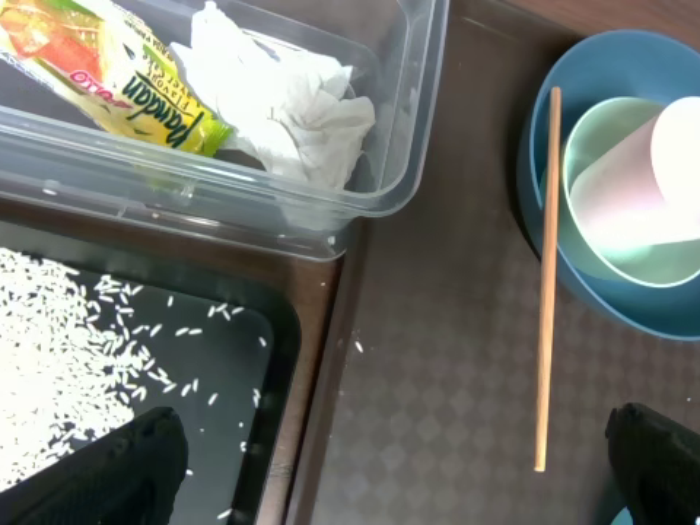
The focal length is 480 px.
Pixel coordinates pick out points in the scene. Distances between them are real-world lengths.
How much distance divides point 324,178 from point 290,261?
51 mm

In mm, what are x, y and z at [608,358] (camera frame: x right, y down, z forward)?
(172, 63, 298)

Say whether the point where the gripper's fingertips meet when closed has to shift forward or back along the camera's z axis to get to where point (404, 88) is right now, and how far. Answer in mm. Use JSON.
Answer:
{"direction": "forward", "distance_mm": 118}

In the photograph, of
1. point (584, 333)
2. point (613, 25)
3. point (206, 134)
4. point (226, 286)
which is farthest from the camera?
point (613, 25)

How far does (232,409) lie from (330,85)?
0.588 feet

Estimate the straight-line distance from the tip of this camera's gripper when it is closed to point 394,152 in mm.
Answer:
129

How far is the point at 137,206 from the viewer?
25.4 cm

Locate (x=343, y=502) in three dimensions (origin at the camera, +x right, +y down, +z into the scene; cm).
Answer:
(-0.3, 12.6, 24.8)

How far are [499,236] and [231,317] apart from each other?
170 millimetres

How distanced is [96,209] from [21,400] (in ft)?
0.312

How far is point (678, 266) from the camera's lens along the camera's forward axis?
27.0cm

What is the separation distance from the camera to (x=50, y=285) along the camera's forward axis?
0.242 meters

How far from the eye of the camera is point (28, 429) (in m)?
0.229

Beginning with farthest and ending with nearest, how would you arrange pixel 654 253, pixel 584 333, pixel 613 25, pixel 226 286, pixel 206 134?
pixel 613 25 → pixel 584 333 → pixel 654 253 → pixel 226 286 → pixel 206 134

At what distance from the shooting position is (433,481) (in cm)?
26.0

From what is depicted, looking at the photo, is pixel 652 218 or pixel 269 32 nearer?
pixel 652 218

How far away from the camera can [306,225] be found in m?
0.254

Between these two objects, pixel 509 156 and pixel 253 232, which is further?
pixel 509 156

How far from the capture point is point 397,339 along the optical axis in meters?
0.271

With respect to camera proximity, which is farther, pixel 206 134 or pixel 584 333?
pixel 584 333

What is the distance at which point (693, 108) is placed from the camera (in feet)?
0.763

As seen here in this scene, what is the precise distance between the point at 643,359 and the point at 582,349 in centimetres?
5.0

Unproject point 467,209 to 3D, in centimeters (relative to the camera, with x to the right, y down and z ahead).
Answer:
(7.5, -3.4, 29.7)

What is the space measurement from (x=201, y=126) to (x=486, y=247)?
0.177 m

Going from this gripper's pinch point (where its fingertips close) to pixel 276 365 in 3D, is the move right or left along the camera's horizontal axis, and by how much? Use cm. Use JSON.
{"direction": "left", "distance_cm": 4.6}

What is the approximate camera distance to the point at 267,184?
172mm

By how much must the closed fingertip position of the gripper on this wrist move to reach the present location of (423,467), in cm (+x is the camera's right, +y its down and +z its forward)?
(3.3, 8.0, 16.6)
